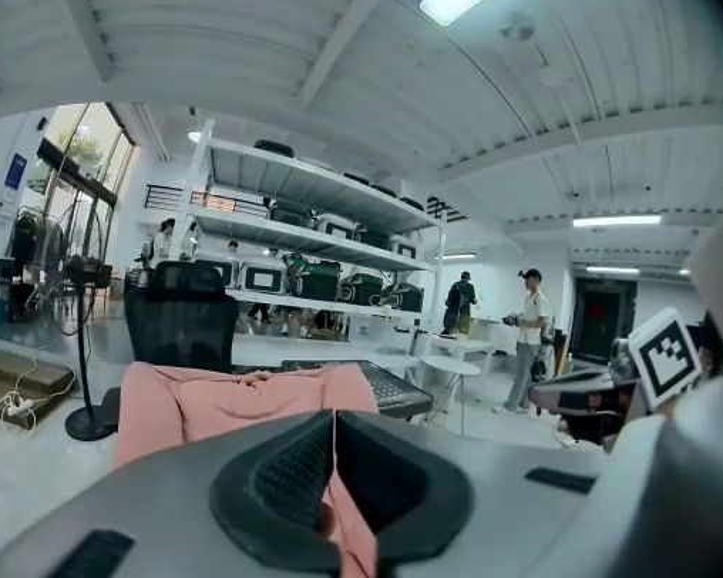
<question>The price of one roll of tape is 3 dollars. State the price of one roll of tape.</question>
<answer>One roll of tape costs 3 dollars.</answer>
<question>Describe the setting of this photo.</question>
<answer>It is a large indoor workspace with white walls, a high white ceiling and metal shelving.</answer>
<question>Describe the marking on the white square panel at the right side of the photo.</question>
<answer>It has a black-and-white blocky square pattern, like a fiducial marker.</answer>
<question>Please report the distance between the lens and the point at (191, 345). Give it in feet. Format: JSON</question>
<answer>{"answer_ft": 2.5}</answer>
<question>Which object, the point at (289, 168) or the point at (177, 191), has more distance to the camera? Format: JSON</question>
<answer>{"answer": "point at (177, 191)"}</answer>
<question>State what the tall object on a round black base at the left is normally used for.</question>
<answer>It is a standing fan, normally used to move air and keep people cool.</answer>
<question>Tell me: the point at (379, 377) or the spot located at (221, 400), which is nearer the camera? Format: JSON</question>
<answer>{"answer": "spot located at (221, 400)"}</answer>
